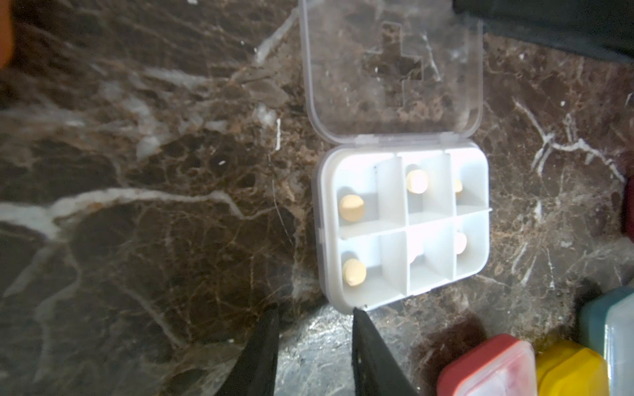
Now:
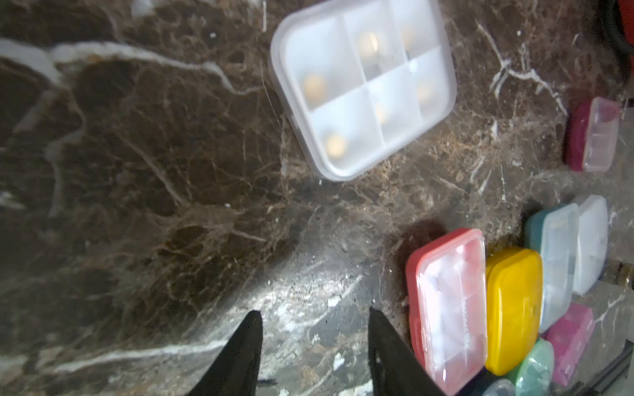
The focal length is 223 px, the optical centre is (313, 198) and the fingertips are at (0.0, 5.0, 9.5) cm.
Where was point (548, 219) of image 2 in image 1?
[613, 314]
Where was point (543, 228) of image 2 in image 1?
[606, 324]
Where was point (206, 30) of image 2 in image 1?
[215, 159]
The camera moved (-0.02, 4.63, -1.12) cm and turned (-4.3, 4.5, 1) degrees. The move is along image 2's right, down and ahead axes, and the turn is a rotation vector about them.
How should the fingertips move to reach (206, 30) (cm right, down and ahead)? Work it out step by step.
Match in image 1: (215, 159)
Lens distortion: small
Corrected for the turn = (215, 159) rotated by (4.3, -4.5, -1) degrees = (191, 142)
Shift in y = 142 - 30 = 112 px
Pixels from centre = 142 - 198 = -56 px
Depth = (focal length * move down - pixels from centre * move ahead) / shift = (223 * 4.63 - (-56) * (-1.12)) / 112 = (1032.49 - 62.72) / 112 = 969.77 / 112 = 8.7 cm
Right of the camera: about -4.2 cm
Down from the camera: about -6.1 cm
Offset = (right, down, depth) - fingertips = (-4.2, -6.1, 8.7) - (0.0, 5.0, 9.5) = (-4.2, -11.1, -0.8) cm
If I closed now, would that point be between the fingertips? no
